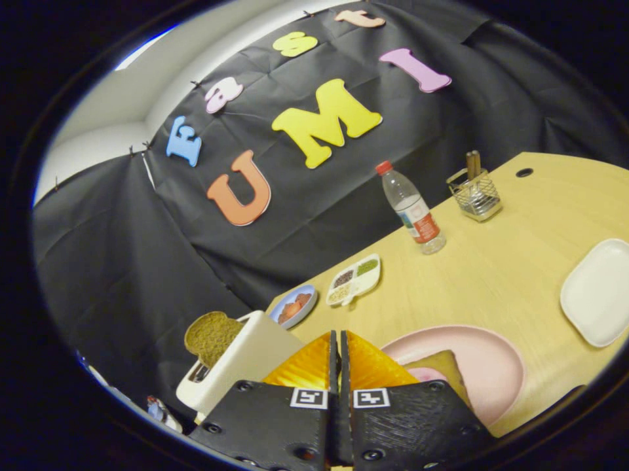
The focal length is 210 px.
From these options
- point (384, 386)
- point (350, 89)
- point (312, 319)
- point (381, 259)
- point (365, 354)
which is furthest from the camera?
point (350, 89)

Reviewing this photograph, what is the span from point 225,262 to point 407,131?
1024 millimetres

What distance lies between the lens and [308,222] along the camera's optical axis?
2.771ft

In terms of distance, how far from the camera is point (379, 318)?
330mm

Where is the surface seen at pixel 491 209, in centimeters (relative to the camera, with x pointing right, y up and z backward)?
(37.5, 6.8, -33.3)

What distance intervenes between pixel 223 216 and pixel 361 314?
829mm

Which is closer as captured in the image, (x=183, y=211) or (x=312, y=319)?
(x=312, y=319)

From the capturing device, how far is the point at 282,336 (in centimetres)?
25.3

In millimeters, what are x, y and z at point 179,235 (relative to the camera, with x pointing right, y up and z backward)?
(-691, 2, -904)

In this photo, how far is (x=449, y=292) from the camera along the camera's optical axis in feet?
0.872

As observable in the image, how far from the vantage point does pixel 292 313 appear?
0.563 metres

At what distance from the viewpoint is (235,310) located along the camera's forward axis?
0.909m

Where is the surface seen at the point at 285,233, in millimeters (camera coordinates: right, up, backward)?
(-120, 8, -882)

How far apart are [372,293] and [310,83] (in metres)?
0.913

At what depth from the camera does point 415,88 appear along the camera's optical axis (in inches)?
21.28

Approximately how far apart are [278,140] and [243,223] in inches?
17.16

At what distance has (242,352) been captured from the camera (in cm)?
19.4

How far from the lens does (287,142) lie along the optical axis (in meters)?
0.771

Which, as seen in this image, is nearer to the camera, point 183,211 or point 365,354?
point 365,354

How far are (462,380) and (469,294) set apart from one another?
157 mm

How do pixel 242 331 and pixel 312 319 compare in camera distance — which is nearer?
pixel 242 331

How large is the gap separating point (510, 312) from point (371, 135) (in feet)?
2.475

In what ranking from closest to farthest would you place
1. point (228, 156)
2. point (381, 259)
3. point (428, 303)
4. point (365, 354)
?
point (365, 354) → point (428, 303) → point (381, 259) → point (228, 156)
